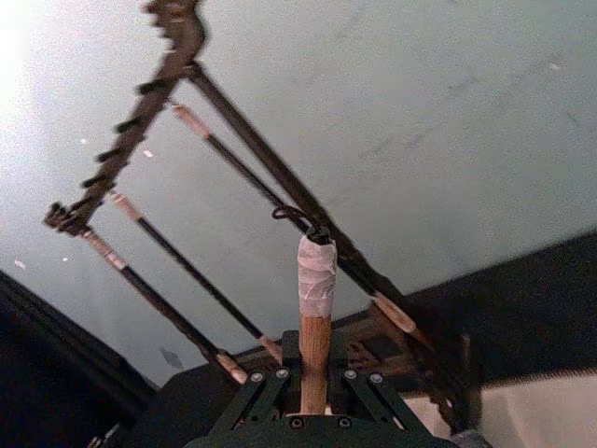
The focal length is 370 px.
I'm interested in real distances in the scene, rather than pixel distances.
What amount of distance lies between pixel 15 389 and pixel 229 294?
24.66 inches

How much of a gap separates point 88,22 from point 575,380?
571 millimetres

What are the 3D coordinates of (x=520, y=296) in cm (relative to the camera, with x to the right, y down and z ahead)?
(20.9, 6.7, 34.1)

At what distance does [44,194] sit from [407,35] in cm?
65.4

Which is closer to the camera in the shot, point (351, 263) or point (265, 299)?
point (351, 263)

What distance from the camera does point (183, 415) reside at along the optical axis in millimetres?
687

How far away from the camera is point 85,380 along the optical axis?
0.916 metres

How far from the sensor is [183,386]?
2.631 feet

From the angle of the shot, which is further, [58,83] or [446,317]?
[58,83]

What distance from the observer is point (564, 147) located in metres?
0.315

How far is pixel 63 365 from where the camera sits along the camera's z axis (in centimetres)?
90.6

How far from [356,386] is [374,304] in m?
0.142

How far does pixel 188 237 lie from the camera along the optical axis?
0.575 metres

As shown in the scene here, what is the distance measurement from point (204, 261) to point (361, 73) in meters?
0.387

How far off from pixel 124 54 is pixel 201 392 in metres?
0.597

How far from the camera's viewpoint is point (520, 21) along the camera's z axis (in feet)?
0.915

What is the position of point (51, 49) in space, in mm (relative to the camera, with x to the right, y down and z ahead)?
(-308, -219, 457)

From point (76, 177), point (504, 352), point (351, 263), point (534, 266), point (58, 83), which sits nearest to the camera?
point (351, 263)

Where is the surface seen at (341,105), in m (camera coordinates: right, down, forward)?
(0.045, -0.119, 0.365)

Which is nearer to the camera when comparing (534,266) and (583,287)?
(583,287)

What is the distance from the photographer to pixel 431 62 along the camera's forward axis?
1.034ft

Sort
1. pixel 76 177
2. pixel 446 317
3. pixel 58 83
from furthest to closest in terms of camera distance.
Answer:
pixel 76 177, pixel 58 83, pixel 446 317

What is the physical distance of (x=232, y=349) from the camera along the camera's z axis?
0.732 m
